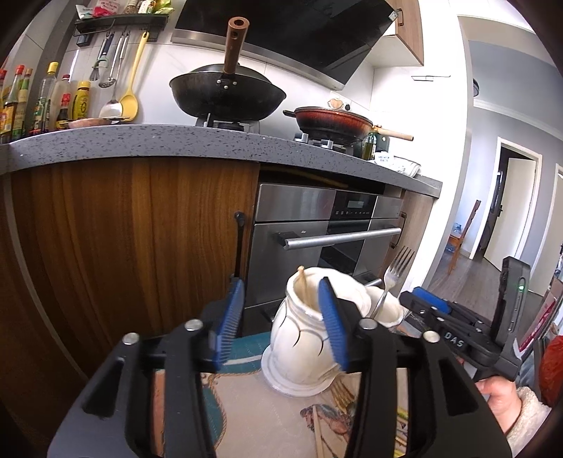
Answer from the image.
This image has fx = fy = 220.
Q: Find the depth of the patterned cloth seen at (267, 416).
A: Around 18.4 cm.
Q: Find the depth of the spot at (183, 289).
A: Around 37.5 cm.
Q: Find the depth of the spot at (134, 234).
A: Around 29.1 cm.
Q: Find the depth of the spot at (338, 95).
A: Around 103.5 cm.
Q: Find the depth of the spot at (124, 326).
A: Around 32.8 cm.
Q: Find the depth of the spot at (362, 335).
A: Around 6.9 cm.
